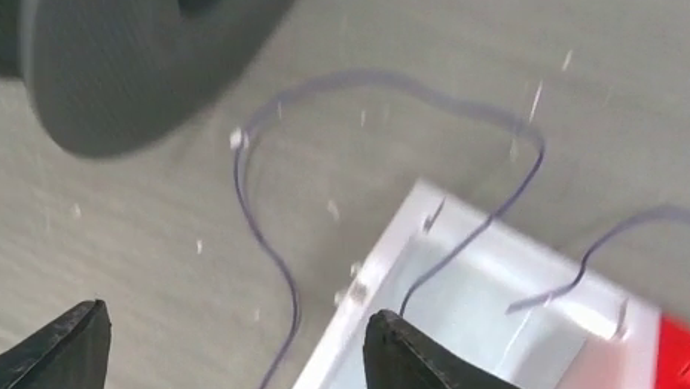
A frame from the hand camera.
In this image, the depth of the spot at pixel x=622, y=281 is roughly 33.6 centimeters.
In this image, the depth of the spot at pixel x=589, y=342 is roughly 32.1 centimeters.
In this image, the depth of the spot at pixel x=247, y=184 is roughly 35.3 centimeters.
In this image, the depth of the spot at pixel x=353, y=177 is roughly 34.9 centimeters.
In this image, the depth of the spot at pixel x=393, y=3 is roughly 35.3 centimeters.
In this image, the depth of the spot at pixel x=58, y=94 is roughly 20.8 centimeters.
